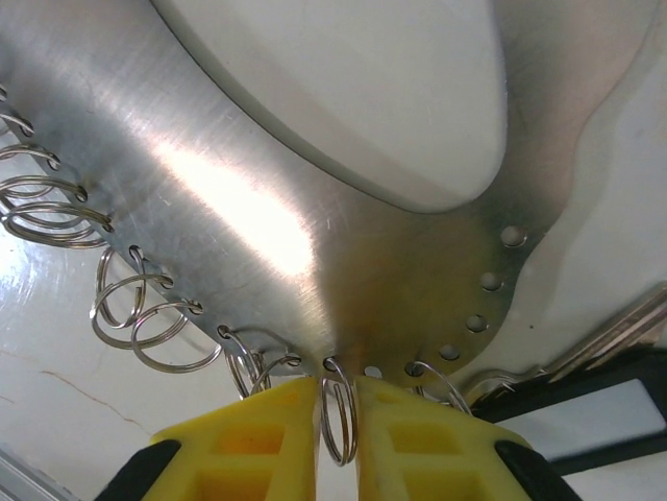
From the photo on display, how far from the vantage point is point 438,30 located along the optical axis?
6.6cm

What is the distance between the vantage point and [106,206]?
0.099m

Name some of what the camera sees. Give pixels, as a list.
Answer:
- big shiny metal keyring (271, 210)

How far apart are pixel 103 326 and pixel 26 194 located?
0.139 feet

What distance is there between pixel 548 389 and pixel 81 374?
0.138 metres

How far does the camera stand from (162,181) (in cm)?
9.2

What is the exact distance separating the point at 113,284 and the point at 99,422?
2.63 inches

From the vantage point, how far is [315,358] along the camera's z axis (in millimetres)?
98

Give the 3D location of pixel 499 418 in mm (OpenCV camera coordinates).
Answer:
(37, 37, 90)

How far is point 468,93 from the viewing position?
68 millimetres

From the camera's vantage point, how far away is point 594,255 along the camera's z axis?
0.072 m

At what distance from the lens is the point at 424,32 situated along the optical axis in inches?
2.63

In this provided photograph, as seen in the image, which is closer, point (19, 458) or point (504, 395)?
point (504, 395)

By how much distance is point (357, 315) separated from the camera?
3.56 inches

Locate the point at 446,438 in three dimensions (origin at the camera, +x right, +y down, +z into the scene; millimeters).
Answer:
(20, 32, 69)

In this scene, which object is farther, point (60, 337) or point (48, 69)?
point (60, 337)

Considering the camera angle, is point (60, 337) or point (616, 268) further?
point (60, 337)

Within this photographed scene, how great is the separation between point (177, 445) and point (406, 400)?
41 millimetres
